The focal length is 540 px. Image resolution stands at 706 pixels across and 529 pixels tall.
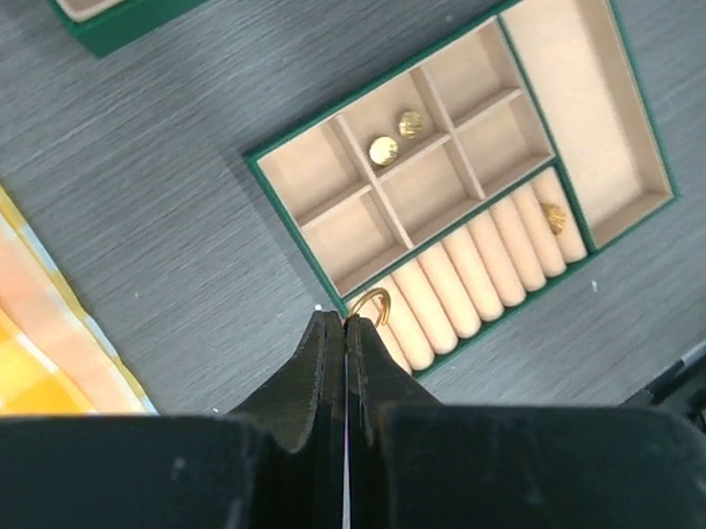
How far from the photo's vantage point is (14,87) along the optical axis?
23.6 centimetres

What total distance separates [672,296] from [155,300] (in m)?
0.343

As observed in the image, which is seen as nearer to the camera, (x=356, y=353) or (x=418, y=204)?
(x=356, y=353)

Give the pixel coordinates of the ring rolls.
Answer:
[554, 217]

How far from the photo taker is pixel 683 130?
34.5 centimetres

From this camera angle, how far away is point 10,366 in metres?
0.256

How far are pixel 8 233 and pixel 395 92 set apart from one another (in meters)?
0.201

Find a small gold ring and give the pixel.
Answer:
(378, 300)

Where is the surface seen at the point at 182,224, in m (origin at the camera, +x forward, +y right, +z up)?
(0.270, -0.086, 0.020)

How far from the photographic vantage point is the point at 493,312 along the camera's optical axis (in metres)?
0.310

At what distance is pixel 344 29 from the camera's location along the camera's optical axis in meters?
0.271

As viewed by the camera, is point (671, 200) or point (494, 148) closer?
point (494, 148)

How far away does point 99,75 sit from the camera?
24.5 centimetres

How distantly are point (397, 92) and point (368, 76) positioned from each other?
0.057 ft

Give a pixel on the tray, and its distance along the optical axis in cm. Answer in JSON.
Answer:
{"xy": [585, 95], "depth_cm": 31.5}

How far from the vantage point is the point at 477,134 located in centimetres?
29.9

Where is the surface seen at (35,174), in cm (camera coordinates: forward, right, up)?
(24.6, -14.8, 4.2)

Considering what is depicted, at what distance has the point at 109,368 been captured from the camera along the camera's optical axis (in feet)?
0.892

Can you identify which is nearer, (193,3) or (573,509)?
(573,509)

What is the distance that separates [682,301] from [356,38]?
294 mm
